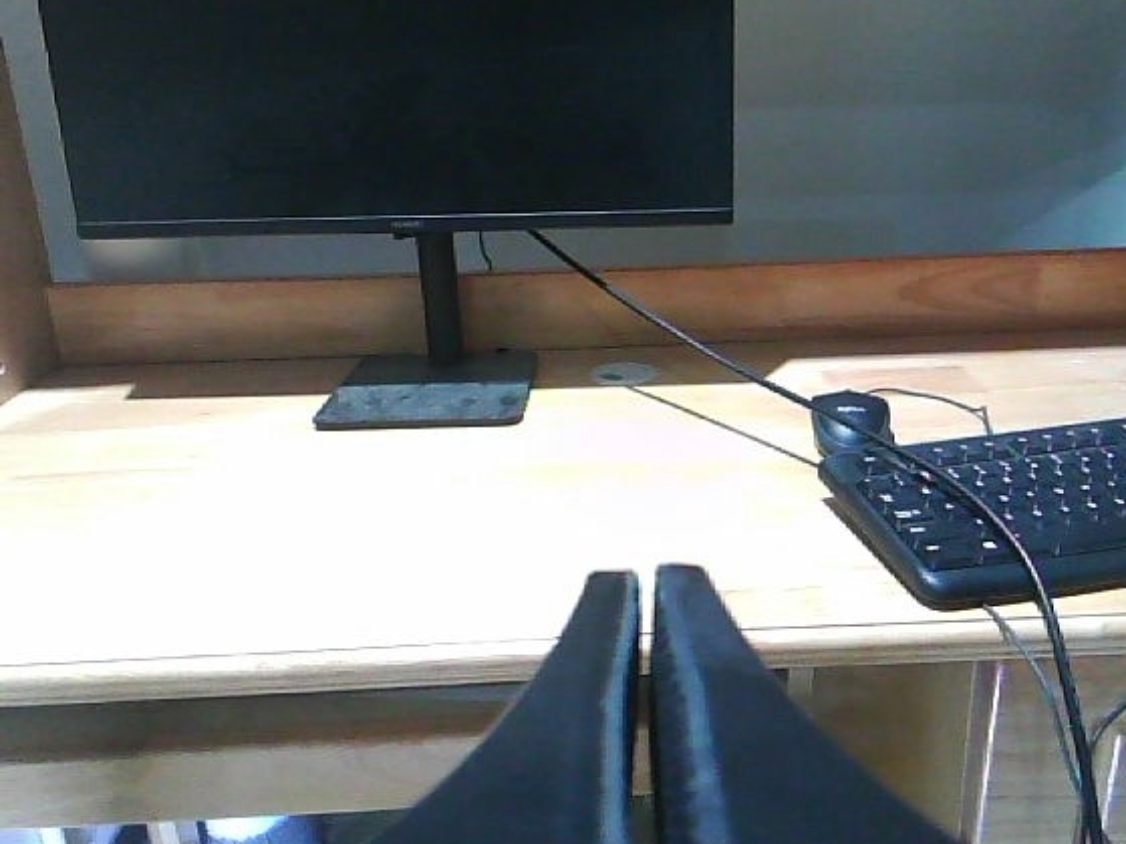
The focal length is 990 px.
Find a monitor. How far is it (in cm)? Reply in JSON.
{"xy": [385, 81], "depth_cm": 77.6}
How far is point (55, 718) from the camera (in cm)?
55.1
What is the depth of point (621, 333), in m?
1.04
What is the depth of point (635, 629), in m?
0.11
